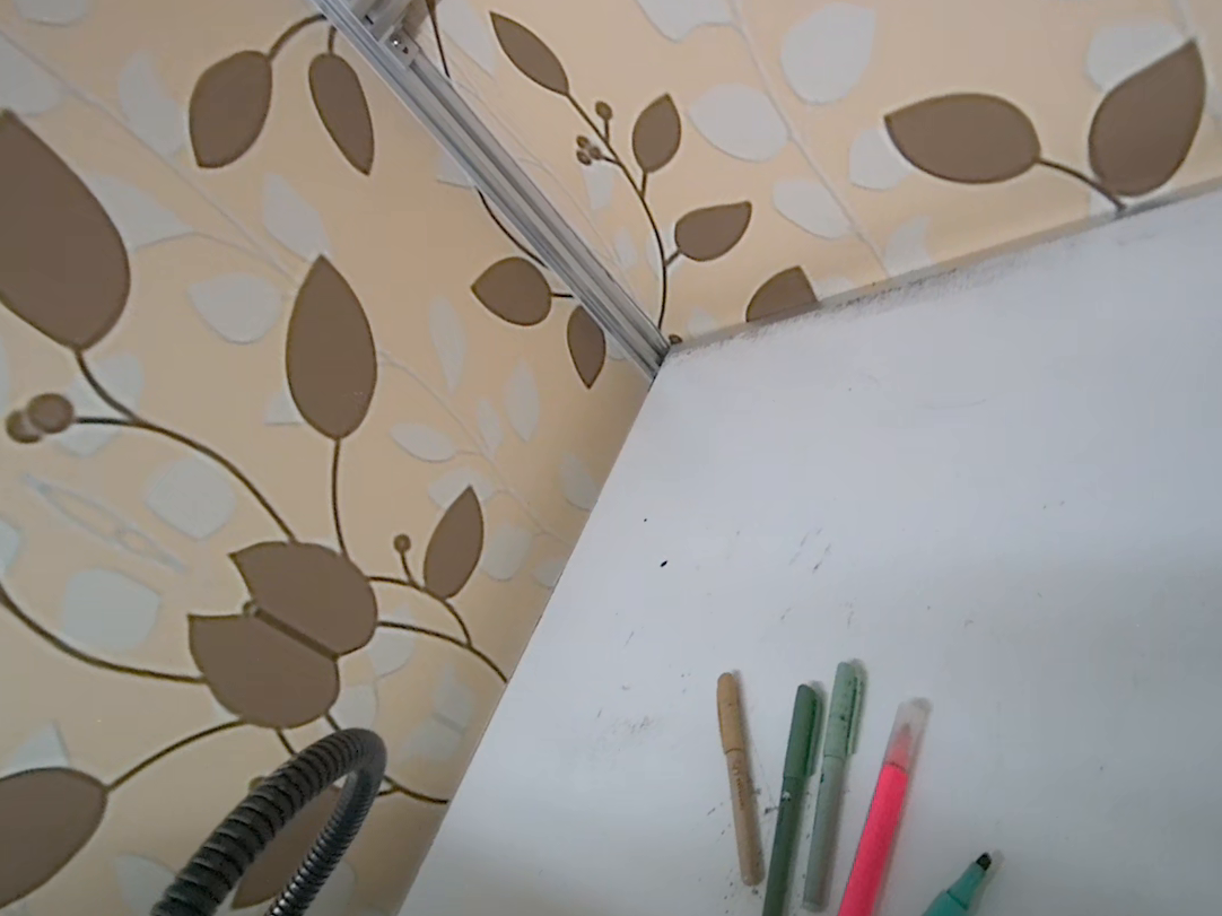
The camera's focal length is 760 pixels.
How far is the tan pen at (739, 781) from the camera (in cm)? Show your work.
Physical size ≈ 13.5 cm
Edges: (725, 674), (754, 885)
Size in pixels = sqrt((754 - 725)^2 + (885 - 674)^2) = 213 px
Distance = focal length * physical size / size in pixels = 760 * 13.5 / 213 = 48.2 cm
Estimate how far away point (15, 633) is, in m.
0.54
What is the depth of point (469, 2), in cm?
66.0
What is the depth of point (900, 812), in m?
0.41
